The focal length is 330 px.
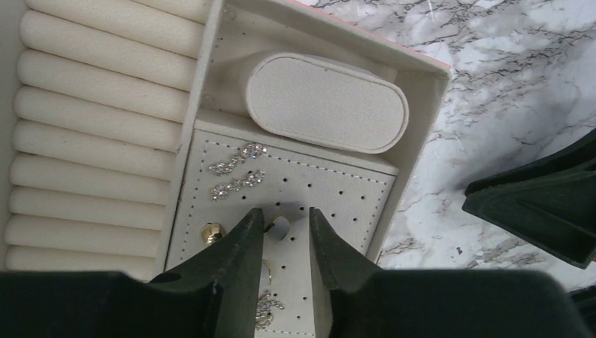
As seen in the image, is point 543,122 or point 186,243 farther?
point 543,122

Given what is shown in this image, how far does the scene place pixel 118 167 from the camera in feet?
0.45

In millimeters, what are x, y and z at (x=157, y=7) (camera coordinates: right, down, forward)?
(-52, -60, 122)

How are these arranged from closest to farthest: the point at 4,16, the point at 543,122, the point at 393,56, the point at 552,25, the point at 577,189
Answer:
the point at 4,16 → the point at 393,56 → the point at 577,189 → the point at 552,25 → the point at 543,122

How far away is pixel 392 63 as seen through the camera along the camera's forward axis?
0.16 meters

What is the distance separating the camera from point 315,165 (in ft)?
0.49

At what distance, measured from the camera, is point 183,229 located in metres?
0.14

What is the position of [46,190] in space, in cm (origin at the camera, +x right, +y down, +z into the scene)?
(-10.4, 0.9, 13.3)

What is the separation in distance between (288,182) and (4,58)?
0.367ft

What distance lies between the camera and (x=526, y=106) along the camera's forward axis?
26.2 cm

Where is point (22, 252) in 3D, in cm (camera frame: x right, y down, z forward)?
(-11.8, 3.6, 13.8)

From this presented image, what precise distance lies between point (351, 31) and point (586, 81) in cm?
26.6

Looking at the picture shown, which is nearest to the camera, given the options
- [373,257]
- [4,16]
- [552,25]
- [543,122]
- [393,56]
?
[4,16]

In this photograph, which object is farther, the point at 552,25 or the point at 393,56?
the point at 552,25

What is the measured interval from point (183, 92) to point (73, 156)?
0.05 m

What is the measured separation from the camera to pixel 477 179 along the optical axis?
275 millimetres

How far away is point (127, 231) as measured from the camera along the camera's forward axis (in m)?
0.15

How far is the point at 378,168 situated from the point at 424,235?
0.16 meters

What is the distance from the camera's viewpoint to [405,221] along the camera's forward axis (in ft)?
0.89

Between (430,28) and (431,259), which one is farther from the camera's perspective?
(431,259)

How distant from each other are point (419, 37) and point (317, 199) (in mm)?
144

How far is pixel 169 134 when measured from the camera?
0.14 m

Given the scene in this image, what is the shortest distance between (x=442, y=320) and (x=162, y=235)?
0.441 feet
